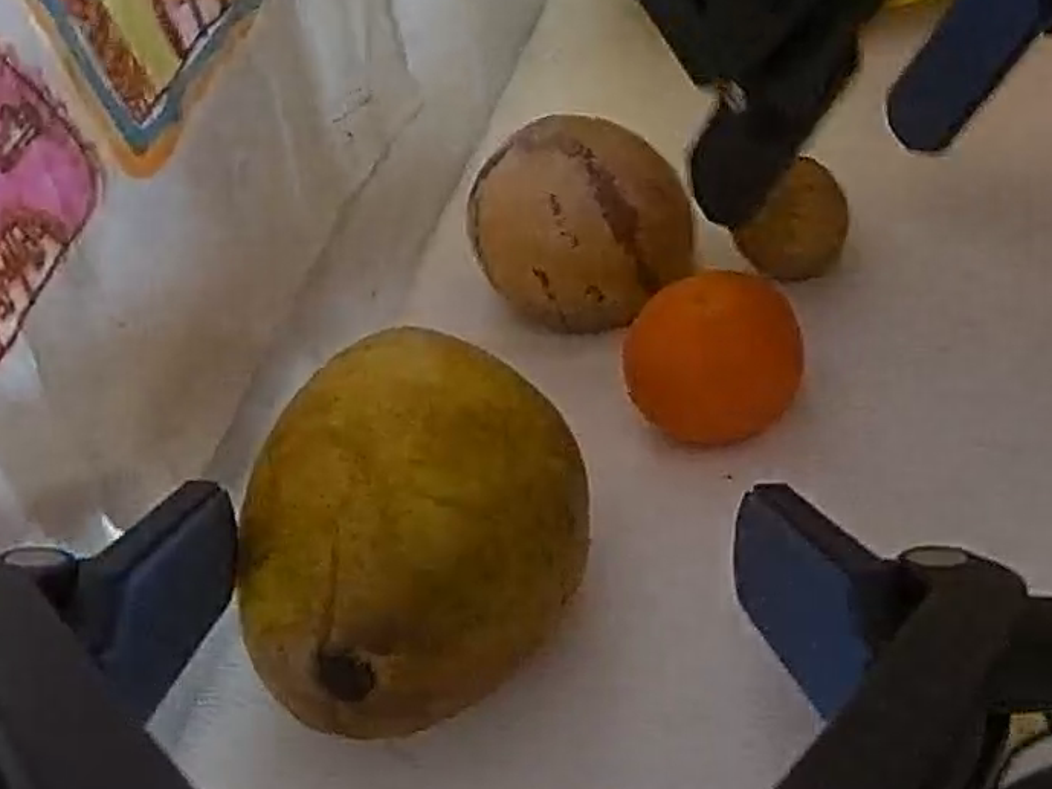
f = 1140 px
Comparing the yellow-green pear with the orange tangerine, which is smaller in real life? Answer: the orange tangerine
Against the yellow-green pear, is the round tan fruit at 582,226 farther from or nearer to the camera? Reply farther or closer. Answer: farther
With the yellow-green pear as the reference, is the orange tangerine to its left or right in the image? Answer: right
To bring the round tan fruit at 582,226 to the yellow-green pear, is the motion to the right or to the left in the image? Answer: left
To place the round tan fruit at 582,226 at the orange tangerine, would a person move it down or up in the picture? Answer: down
